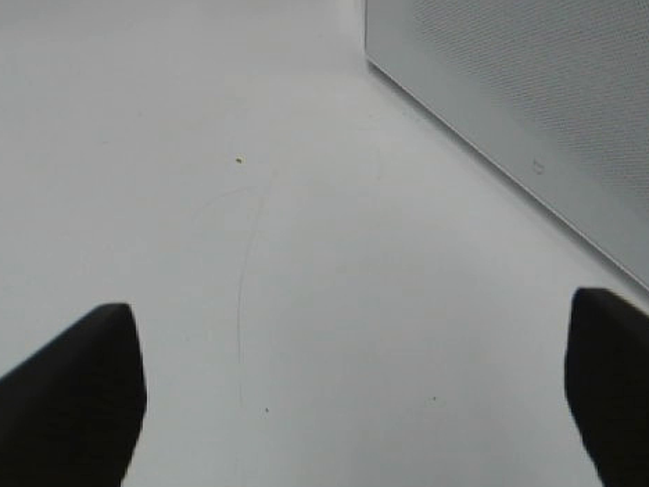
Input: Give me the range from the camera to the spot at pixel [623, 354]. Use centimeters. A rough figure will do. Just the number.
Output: 10
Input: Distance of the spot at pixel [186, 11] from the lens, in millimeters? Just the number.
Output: 603
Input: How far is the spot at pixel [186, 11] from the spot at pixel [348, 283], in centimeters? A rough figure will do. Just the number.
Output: 32
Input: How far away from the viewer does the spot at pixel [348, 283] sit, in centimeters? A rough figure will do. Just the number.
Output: 43
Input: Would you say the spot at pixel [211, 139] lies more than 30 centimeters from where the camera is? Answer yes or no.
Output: Yes.
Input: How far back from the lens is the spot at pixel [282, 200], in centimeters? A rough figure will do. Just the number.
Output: 47
